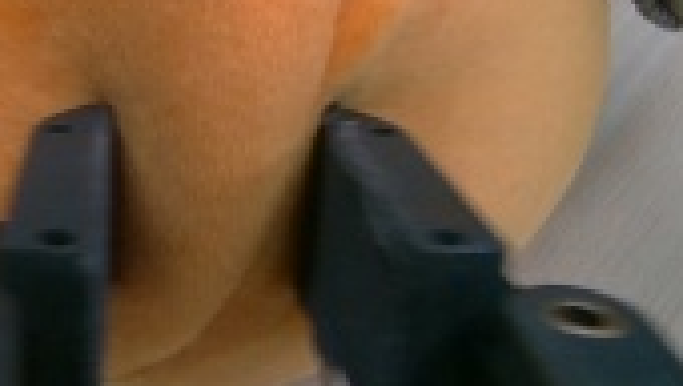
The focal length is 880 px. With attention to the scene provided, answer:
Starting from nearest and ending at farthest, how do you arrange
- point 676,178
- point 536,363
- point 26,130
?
point 536,363
point 26,130
point 676,178

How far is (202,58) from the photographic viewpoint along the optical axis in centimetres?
8.9

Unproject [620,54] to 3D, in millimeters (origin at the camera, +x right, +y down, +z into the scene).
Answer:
(77, -40, 273)

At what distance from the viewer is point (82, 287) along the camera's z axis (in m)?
0.071

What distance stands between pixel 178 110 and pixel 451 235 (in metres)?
0.031

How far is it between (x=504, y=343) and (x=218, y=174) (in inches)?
1.37

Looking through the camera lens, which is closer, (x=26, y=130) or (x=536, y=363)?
(x=536, y=363)

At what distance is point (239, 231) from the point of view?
0.321 ft

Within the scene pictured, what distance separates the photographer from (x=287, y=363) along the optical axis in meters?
0.121

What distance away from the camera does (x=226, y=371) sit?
0.117 metres

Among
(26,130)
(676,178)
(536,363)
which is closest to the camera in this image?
(536,363)

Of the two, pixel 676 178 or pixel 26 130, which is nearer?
pixel 26 130

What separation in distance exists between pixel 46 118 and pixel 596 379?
2.35 inches

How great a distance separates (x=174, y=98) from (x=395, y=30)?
2.7 cm

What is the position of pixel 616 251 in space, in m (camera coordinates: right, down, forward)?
(0.061, 0.013, 0.222)

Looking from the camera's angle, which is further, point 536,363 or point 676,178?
point 676,178

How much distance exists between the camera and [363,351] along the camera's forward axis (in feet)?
0.282

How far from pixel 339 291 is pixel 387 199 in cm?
1.3

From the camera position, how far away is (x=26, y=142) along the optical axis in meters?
0.096

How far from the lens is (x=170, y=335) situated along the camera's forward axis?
0.103 m

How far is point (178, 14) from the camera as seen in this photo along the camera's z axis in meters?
0.088

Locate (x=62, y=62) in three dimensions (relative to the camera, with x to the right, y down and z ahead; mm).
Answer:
(-31, -15, 93)

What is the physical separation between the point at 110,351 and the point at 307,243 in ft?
0.090
